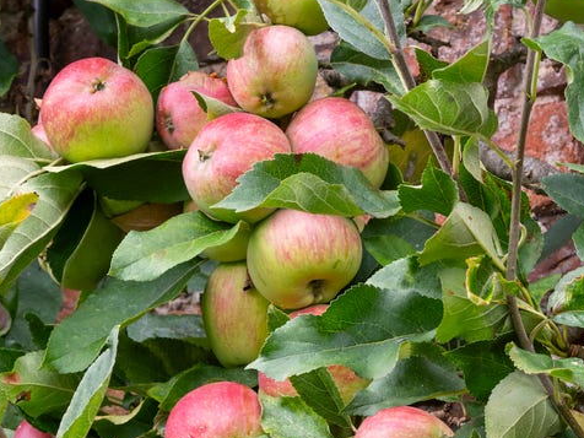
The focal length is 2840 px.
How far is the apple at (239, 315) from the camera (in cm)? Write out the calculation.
Edge pixels: (233, 263), (233, 367)
Real size ≈ 6.3 cm
Apparent size = 367 - 263 = 104 px
Depth = focal length × real size / apparent size = 2840 × 6.3 / 104 = 172.0 cm
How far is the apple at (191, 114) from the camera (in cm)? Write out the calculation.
Edge pixels: (159, 137), (225, 79)
Real size ≈ 5.4 cm
Apparent size = √((225 - 159)² + (137 - 79)²) = 88 px
Depth = focal length × real size / apparent size = 2840 × 5.4 / 88 = 174.3 cm
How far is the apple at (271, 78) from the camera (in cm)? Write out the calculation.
Edge pixels: (272, 25), (272, 119)
Real size ≈ 5.7 cm
Apparent size = 119 - 25 = 94 px
Depth = focal length × real size / apparent size = 2840 × 5.7 / 94 = 172.2 cm
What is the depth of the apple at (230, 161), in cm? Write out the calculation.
Edge pixels: (231, 112), (231, 221)
Real size ≈ 6.4 cm
Apparent size = 221 - 112 = 109 px
Depth = focal length × real size / apparent size = 2840 × 6.4 / 109 = 166.8 cm
